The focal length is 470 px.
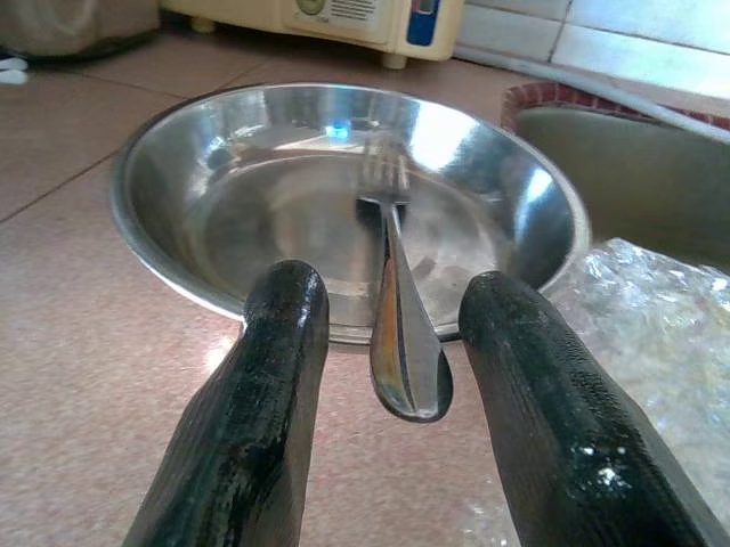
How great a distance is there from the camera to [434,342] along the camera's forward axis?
0.10 m

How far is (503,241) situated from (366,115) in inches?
3.60

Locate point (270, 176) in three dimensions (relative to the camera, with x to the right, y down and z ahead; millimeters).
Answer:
(-44, -43, 207)

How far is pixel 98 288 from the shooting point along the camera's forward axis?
0.509 ft

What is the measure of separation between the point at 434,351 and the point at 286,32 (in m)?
0.31

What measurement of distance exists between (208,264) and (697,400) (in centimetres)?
14.3

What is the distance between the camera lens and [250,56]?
1.121 feet

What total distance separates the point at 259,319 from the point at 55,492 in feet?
0.25

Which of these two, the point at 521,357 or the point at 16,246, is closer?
the point at 521,357

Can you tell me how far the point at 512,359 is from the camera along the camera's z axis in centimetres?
7.3

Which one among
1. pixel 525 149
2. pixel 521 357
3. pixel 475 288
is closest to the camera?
pixel 521 357

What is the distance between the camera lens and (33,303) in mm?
147

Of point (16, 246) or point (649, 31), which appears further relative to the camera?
point (649, 31)

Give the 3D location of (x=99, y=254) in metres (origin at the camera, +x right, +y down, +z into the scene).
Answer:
(-0.099, -0.006, 0.168)

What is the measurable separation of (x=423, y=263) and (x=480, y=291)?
0.10 metres

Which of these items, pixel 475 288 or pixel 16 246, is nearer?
pixel 475 288

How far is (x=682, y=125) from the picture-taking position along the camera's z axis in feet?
1.24

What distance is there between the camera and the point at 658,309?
100mm

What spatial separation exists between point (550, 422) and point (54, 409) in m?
0.12

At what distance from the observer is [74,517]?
0.340 ft

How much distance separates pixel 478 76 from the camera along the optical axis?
1.261 ft

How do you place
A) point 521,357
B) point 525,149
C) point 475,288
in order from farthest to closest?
point 525,149, point 475,288, point 521,357

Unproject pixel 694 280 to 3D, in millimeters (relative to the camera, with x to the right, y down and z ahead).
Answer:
(75, 2, 105)
